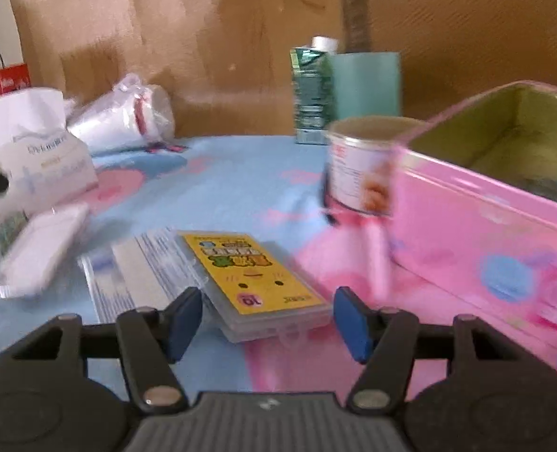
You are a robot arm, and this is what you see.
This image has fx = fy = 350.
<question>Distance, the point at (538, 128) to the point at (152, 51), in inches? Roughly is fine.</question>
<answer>Approximately 22 inches.</answer>
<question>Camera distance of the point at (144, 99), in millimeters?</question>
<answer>Its depth is about 433 millimeters.</answer>
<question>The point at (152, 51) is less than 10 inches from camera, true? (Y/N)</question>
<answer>N</answer>
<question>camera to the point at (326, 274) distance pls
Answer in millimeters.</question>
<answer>Approximately 188 millimeters.</answer>
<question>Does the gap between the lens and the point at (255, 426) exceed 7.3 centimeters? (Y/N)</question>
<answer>N</answer>
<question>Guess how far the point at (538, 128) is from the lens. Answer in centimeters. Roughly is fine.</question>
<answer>Estimated at 31 centimeters.</answer>
